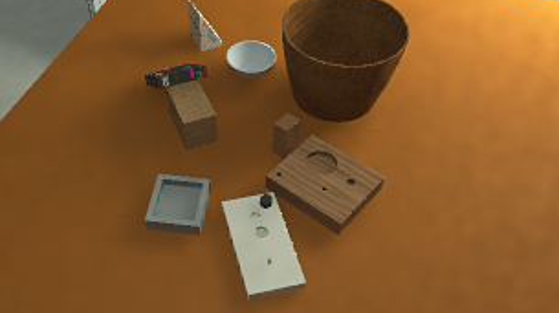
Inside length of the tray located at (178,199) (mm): 71
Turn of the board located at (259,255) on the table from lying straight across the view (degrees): 74
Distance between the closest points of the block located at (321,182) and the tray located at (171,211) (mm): 84
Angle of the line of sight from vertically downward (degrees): 43
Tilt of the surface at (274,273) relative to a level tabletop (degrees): 0
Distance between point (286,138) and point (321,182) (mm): 88
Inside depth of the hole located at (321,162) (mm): 9
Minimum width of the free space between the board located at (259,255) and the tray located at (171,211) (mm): 22
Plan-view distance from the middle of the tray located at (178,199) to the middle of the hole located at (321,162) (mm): 226
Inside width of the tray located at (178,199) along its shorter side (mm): 62
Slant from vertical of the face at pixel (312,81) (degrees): 10
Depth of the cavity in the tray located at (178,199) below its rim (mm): 13
